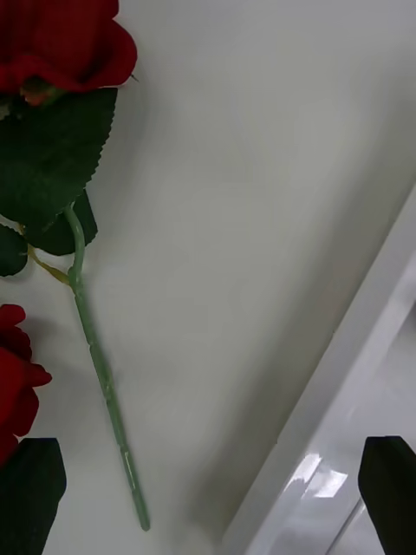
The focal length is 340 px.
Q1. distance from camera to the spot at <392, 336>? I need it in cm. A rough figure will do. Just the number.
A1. 15

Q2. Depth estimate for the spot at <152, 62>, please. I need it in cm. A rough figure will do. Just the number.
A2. 16

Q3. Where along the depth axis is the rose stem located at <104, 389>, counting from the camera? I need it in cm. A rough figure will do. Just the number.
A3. 19

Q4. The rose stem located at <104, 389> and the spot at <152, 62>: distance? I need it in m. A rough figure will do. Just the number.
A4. 0.17

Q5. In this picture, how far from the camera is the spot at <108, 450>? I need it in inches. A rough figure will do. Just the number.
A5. 8

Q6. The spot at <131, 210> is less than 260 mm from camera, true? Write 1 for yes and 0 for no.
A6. 1

